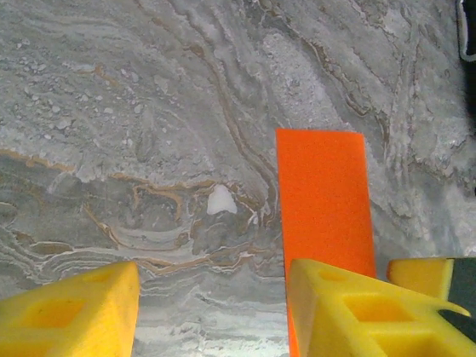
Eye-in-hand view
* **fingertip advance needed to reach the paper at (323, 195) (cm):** 14
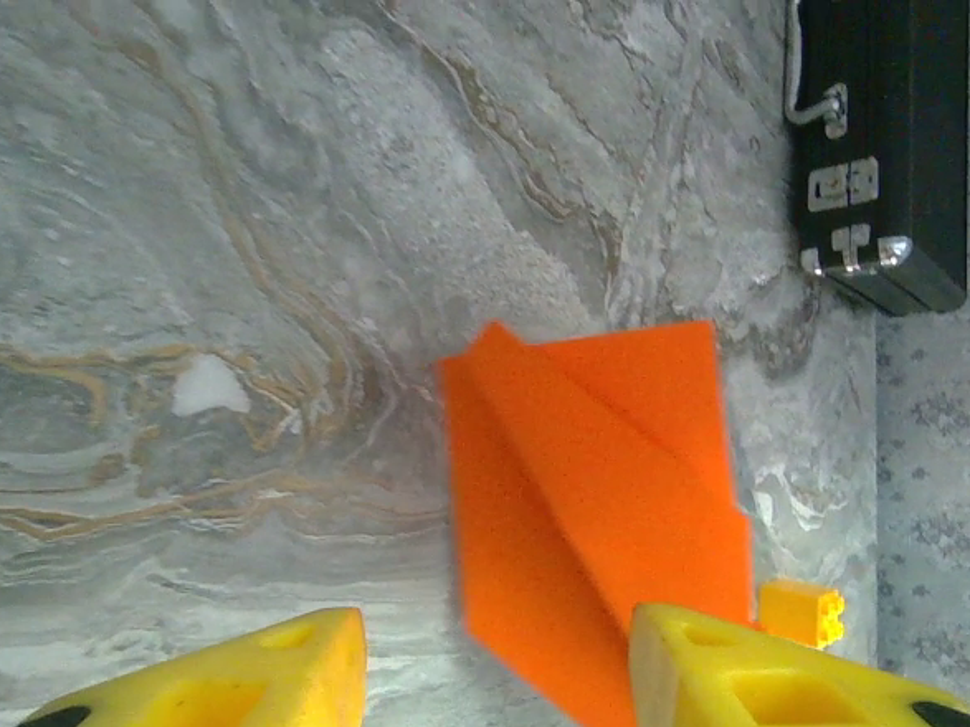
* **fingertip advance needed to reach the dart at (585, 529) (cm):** 10
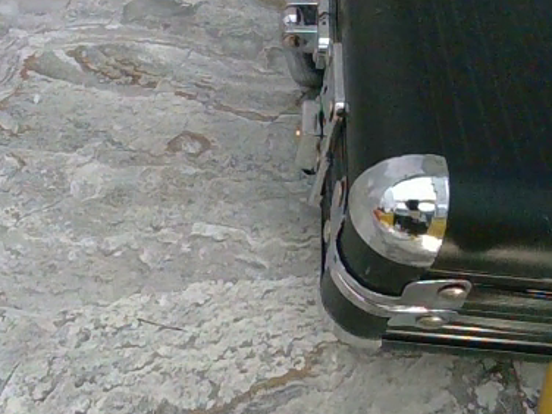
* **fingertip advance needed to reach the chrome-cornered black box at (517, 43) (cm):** 6
